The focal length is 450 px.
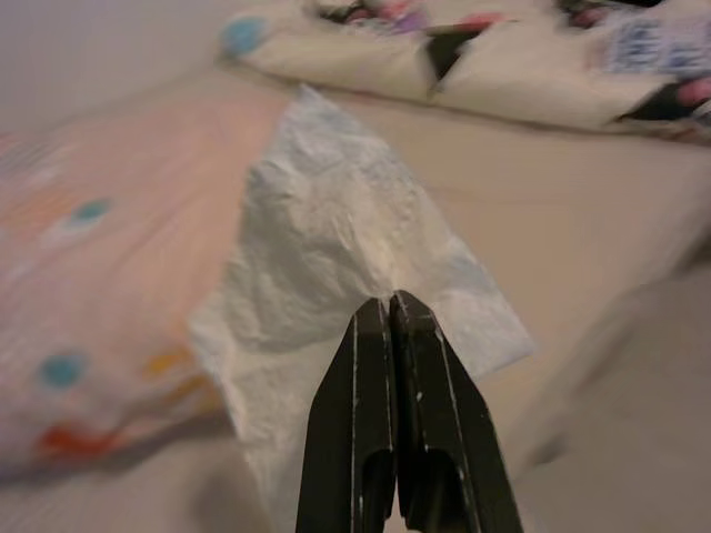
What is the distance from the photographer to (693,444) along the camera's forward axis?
0.810 m

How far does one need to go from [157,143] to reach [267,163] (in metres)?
0.320

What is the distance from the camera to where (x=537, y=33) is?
87.9 centimetres

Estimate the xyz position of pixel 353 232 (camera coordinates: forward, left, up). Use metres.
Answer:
(0.126, 0.002, 0.009)

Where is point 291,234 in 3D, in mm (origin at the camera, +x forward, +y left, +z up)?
(138, 21, 10)

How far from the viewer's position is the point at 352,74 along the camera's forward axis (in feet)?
2.740

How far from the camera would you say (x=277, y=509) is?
118 millimetres

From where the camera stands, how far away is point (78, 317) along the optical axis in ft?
1.055

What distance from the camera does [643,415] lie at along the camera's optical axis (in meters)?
0.797

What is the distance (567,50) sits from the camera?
2.814 ft

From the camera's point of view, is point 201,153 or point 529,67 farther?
point 529,67

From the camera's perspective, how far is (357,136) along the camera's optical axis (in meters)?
0.152

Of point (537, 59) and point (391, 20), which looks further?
point (391, 20)

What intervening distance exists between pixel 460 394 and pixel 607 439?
0.858 metres

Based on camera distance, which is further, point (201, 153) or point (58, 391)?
point (201, 153)

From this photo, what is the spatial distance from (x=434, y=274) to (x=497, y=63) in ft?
2.606

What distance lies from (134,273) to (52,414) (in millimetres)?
117

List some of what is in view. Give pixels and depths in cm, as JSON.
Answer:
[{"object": "crumpled white tissue", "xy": [344, 267], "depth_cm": 12.5}]
